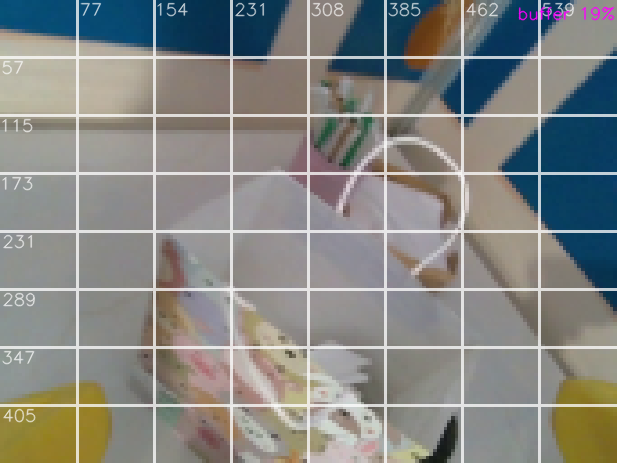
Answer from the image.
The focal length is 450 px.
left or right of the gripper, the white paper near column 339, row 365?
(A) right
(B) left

(A)

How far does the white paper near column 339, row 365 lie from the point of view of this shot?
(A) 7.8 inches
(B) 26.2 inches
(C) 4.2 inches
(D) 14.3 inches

(D)

